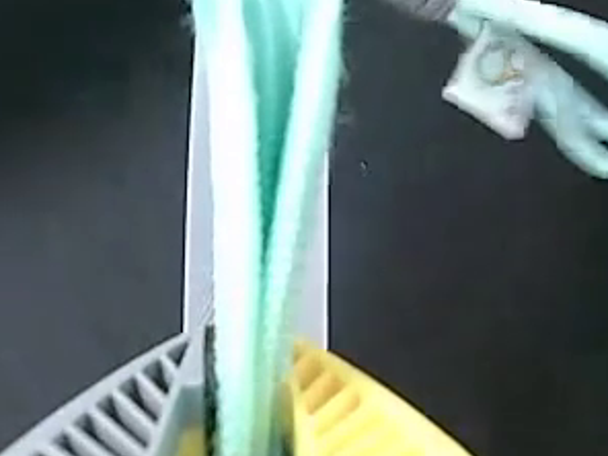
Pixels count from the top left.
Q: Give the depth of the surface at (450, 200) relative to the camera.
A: 36 cm
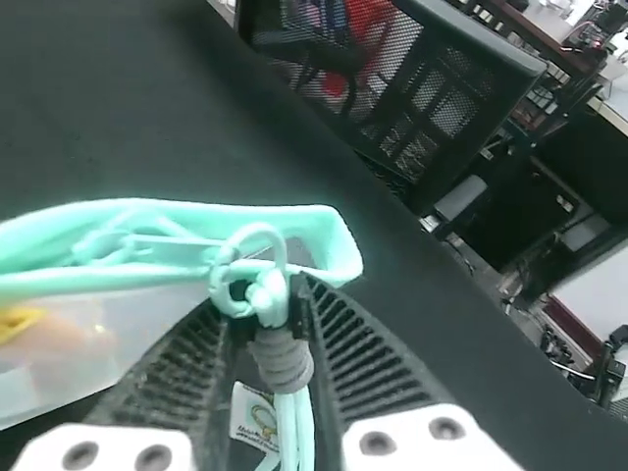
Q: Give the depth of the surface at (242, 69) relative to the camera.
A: 50 cm
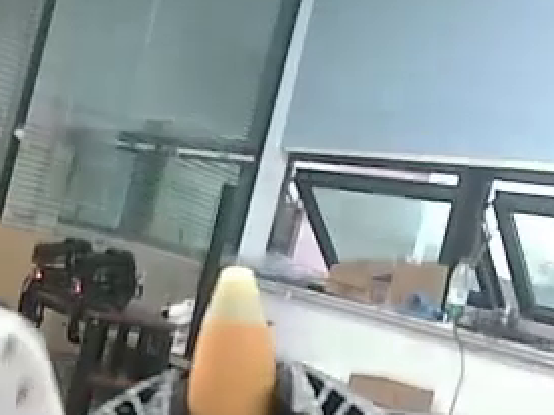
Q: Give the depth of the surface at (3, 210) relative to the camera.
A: 328 cm
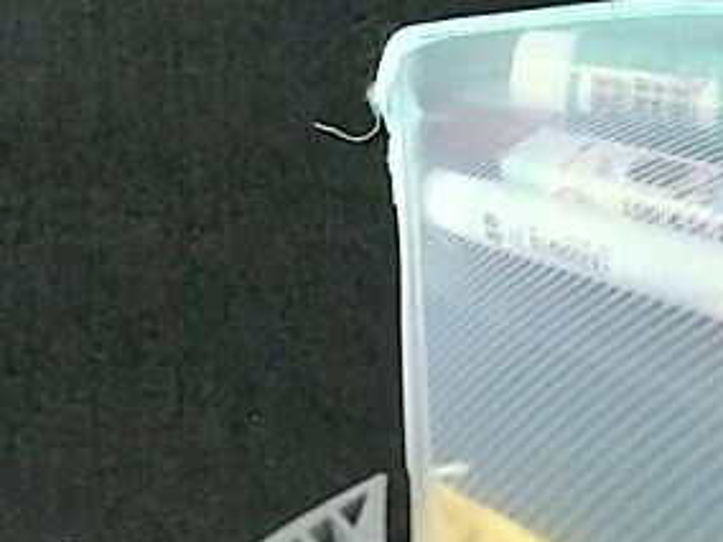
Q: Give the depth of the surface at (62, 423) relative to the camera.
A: 27 cm
